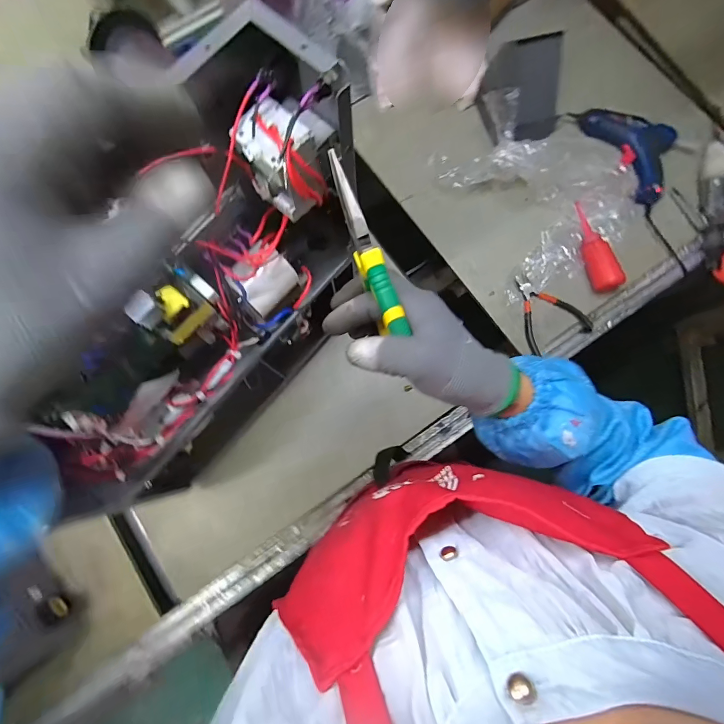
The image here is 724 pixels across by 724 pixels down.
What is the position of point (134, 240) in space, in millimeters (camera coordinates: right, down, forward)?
(-85, -46, 146)

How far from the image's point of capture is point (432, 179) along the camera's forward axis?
2.470ft

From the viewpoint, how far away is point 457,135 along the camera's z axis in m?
0.792

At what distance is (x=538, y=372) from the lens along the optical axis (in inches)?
12.47

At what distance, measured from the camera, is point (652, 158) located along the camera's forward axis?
75.3 centimetres

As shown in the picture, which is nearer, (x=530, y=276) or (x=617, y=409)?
(x=617, y=409)

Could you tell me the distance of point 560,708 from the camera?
0.477 ft

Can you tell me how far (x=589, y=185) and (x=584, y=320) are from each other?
24.3 cm

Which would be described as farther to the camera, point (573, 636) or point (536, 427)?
point (536, 427)

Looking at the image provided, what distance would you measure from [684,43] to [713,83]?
0.625ft

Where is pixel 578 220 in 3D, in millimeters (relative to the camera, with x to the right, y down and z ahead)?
(406, -265, 731)

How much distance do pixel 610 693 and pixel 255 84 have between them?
40.2 centimetres

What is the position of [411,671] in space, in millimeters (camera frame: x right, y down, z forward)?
(23, 143, 180)

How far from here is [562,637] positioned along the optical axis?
0.549ft

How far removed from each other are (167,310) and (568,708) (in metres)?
0.337

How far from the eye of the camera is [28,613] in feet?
1.694

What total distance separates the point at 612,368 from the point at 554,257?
3.177 feet

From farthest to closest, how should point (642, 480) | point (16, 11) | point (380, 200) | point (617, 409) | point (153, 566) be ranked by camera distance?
point (16, 11) → point (380, 200) → point (153, 566) → point (617, 409) → point (642, 480)

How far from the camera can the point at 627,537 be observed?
22.3 centimetres

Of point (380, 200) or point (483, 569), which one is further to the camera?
point (380, 200)

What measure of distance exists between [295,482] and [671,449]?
0.520 meters

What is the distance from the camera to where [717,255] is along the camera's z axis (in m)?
0.722

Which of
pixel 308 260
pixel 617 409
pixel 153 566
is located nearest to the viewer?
pixel 617 409
